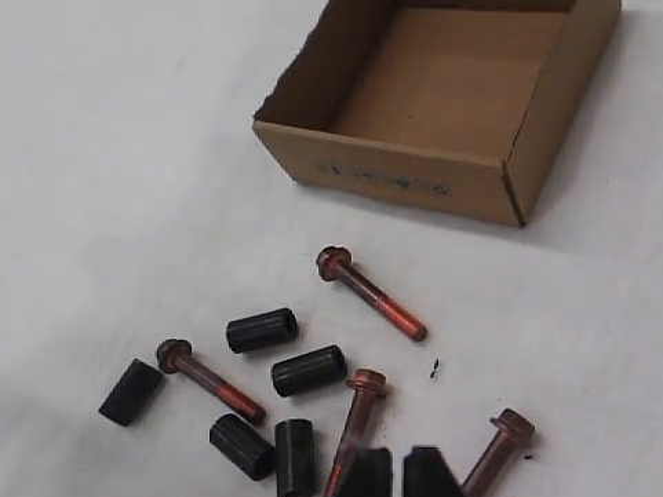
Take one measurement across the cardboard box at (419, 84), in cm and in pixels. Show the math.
Physical size ≈ 15.7 cm
Opposite edges: (295, 60), (574, 114)
Apparent size = sqrt((574 - 295)^2 + (114 - 60)^2) = 284 px
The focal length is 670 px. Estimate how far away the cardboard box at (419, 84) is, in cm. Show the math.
Distance from the camera = focal length * physical size / apparent size = 670 * 15.7 / 284 = 37.0 cm
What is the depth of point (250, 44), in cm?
47.7
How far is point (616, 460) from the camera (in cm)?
27.0
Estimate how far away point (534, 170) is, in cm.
32.6
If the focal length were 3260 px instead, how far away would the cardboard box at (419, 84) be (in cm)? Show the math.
Distance from the camera = focal length * physical size / apparent size = 3260 * 15.7 / 284 = 180.2 cm
